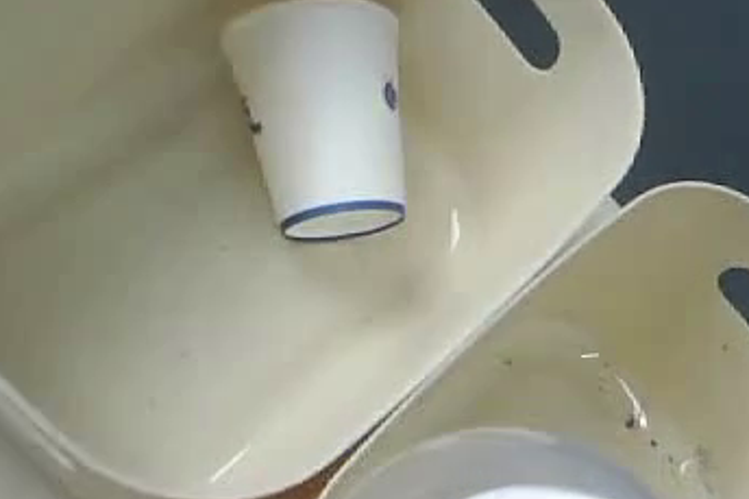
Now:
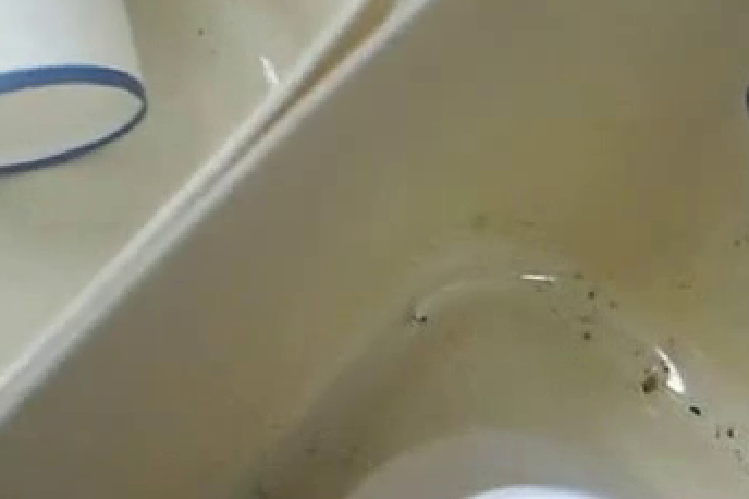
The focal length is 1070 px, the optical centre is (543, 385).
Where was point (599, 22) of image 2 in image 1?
[658, 236]
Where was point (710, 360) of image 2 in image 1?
[667, 414]
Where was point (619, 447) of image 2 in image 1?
[610, 454]
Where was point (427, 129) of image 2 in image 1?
[575, 272]
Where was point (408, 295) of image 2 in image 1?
[509, 347]
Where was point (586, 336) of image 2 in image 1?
[600, 389]
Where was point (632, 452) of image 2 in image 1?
[617, 458]
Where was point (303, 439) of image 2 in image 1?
[443, 416]
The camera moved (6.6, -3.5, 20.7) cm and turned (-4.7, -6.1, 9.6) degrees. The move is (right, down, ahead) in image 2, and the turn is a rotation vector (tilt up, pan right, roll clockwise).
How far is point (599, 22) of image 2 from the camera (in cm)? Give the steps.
Match in image 1: (658, 236)
Lens distortion: small
With the camera's turn undone = (658, 236) rotated by (4.7, 6.1, -9.6) degrees = (742, 115)
Shift in x = 742 - 599 = 143 px
Pixels from centre = 742 - 543 = 199 px
Depth = (focal length * move right - pixels from centre * move ahead) / shift = (1070 * 6.6 - 199 * 20.7) / 143 = (7062 - 4119.3) / 143 = 2942.7 / 143 = 20.6 cm
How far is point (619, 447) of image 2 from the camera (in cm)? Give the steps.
Match in image 1: (610, 454)
Lens distortion: small
With the camera's turn undone = (610, 454) rotated by (4.7, 6.1, -9.6) degrees = (728, 345)
Shift in x = 728 - 619 = 109 px
Pixels from centre = 728 - 543 = 185 px
Depth = (focal length * move right - pixels from centre * move ahead) / shift = (1070 * 6.6 - 185 * 20.7) / 109 = (7062 - 3829.5) / 109 = 3232.5 / 109 = 29.7 cm
